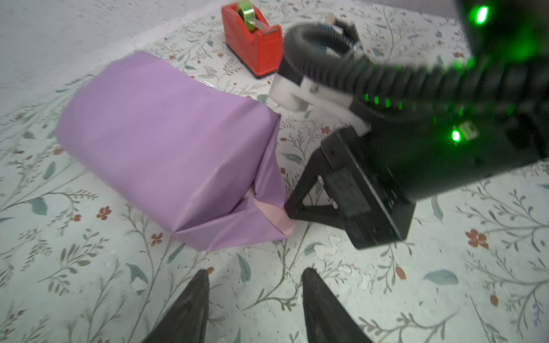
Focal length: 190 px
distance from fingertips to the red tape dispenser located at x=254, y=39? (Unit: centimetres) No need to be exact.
approx 33 centimetres

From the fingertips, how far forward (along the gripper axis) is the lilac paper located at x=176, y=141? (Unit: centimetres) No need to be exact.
Looks like 10 centimetres.

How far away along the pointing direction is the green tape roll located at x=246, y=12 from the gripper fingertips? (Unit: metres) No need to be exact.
It's 0.36 metres.

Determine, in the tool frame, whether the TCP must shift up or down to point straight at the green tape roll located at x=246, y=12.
You'd move up.

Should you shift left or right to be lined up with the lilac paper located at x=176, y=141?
Left, no doubt.

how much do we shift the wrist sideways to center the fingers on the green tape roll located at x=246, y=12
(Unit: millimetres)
About 15 millimetres left.

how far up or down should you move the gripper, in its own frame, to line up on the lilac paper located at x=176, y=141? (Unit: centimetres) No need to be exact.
It's 3 centimetres up in the gripper's frame.

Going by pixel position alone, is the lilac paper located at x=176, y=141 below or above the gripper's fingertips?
The lilac paper located at x=176, y=141 appears above the gripper's fingertips in the camera image.

